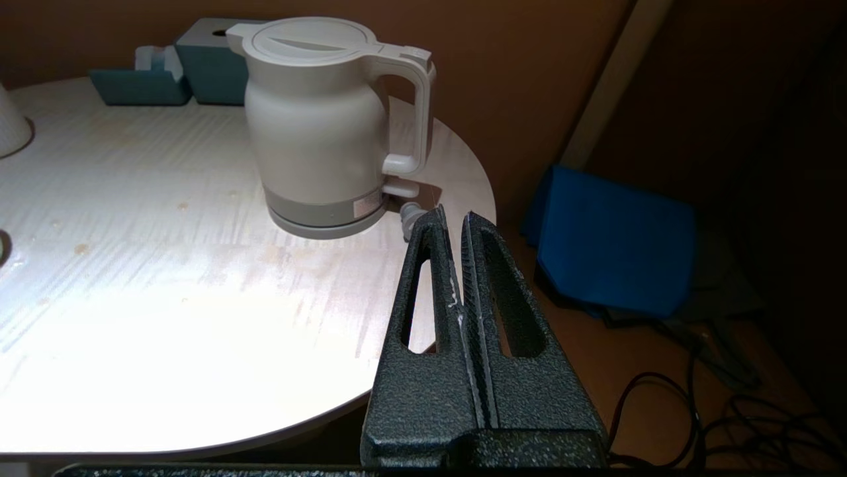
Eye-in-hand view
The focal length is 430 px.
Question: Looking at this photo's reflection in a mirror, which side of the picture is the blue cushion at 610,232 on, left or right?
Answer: left

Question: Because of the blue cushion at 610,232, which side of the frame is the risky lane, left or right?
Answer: right

